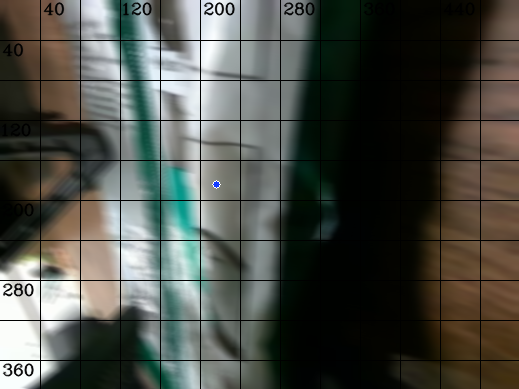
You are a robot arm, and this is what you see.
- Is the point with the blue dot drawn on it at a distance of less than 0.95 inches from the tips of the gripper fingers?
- Nope
